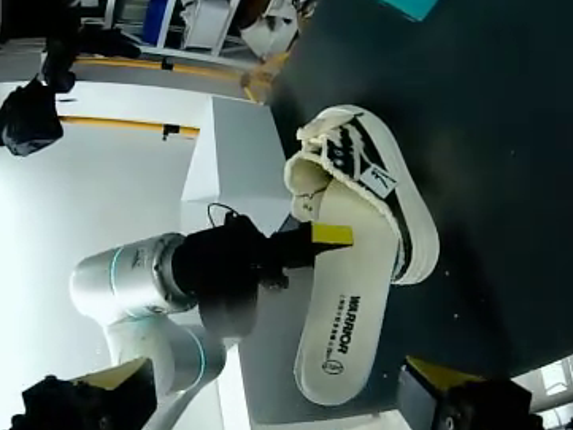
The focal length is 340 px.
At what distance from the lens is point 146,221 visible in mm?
1763

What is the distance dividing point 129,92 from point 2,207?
1.117 meters

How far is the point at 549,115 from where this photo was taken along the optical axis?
19.9cm

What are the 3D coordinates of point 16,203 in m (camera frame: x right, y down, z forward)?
(-1.534, -0.109, 1.453)

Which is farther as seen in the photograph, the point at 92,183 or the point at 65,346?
the point at 92,183

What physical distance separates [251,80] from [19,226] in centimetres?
177.0

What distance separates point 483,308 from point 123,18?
313.3 cm

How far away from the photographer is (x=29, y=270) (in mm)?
1325

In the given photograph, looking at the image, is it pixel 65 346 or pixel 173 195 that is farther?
pixel 173 195

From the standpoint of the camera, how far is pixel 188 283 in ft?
1.112

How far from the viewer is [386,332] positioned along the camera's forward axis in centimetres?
35.5

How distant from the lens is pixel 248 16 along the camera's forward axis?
232.9cm

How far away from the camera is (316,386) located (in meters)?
0.244

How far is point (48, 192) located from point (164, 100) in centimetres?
99.8

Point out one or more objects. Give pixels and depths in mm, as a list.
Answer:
- shoe [364, 180]: 320 mm

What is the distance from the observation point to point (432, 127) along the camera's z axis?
323 mm

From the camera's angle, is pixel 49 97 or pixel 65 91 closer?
pixel 49 97

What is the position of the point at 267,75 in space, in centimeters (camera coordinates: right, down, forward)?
(-13.0, -99.4, 222.7)
